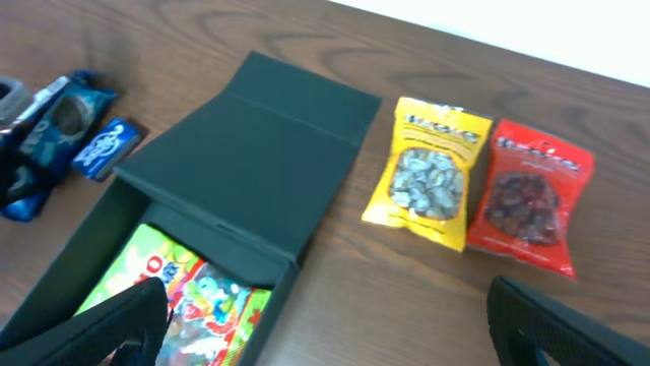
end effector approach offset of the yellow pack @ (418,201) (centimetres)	25
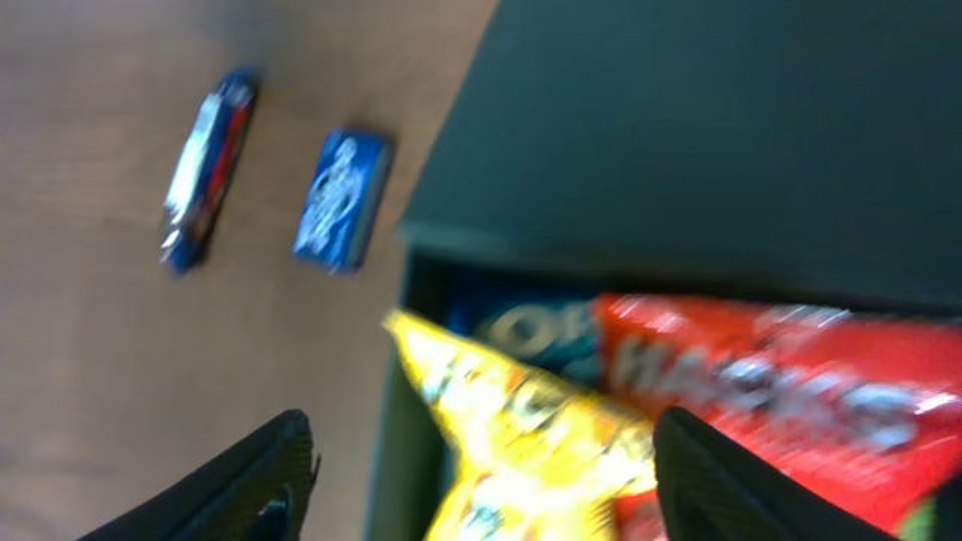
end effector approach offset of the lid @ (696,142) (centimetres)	11
